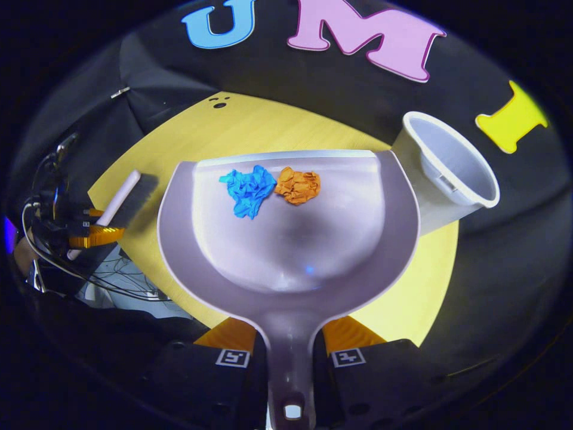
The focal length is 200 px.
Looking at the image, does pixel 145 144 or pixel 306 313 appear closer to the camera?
pixel 306 313

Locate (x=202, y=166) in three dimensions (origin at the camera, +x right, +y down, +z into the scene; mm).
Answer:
(-82, -53, 168)

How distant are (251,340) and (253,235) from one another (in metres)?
0.091

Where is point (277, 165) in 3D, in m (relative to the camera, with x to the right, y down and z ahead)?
(-0.008, -0.049, 0.164)

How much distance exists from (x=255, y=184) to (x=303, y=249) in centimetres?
7.3

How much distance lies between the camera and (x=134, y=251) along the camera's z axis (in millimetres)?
300

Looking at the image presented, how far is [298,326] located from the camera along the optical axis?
0.298 feet

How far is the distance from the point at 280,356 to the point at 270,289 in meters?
0.065

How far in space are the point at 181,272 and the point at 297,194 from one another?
0.110m

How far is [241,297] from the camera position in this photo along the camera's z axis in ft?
0.392

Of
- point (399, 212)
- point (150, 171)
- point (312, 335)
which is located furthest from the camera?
point (150, 171)

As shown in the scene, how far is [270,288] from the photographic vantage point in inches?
5.25

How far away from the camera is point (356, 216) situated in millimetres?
148

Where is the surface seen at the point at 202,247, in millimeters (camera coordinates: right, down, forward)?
(-71, 31, 148)

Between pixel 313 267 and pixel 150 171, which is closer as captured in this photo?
pixel 313 267

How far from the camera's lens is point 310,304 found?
0.113 metres

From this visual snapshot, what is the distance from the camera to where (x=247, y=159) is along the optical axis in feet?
0.538

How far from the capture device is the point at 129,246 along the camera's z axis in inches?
11.86

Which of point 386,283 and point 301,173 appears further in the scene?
point 301,173

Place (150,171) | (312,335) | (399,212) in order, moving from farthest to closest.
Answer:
(150,171), (399,212), (312,335)

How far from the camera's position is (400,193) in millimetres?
130

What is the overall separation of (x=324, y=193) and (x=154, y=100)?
2.699ft

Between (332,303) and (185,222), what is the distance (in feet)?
0.440
